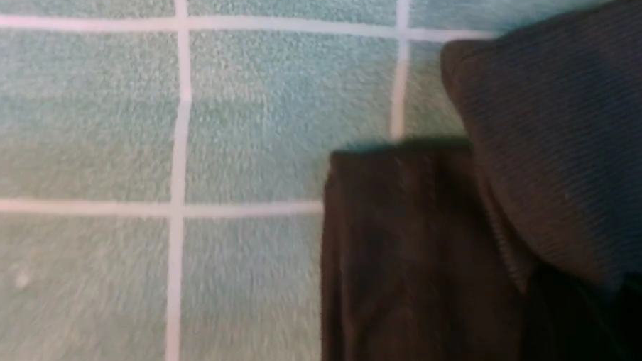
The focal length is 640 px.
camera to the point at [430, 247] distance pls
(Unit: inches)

Around 5.4 in

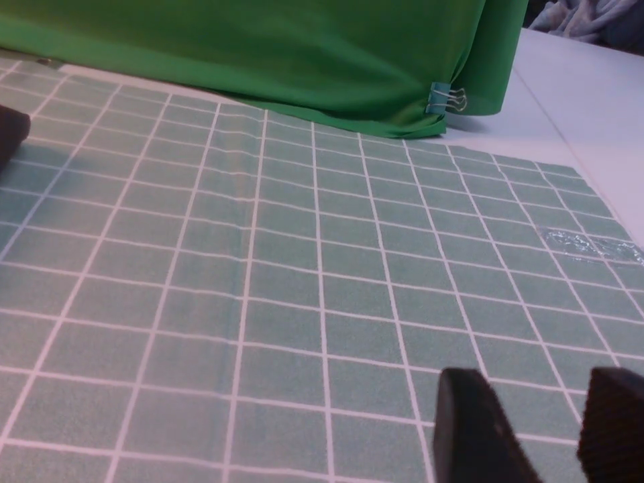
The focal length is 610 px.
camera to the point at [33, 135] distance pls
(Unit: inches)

Around 19.2 in

